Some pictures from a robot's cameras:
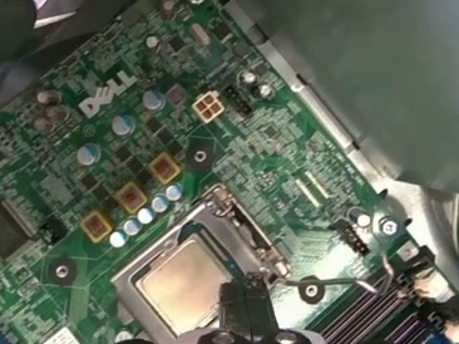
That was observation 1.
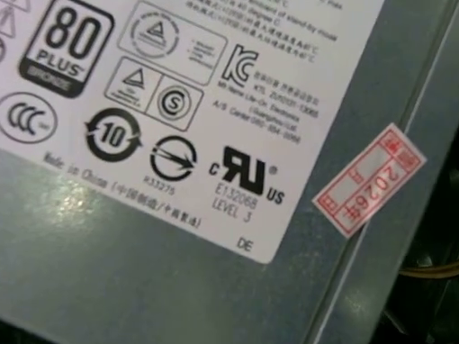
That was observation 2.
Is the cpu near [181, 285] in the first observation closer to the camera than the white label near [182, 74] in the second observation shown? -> No
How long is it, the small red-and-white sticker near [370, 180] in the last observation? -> About 15 mm
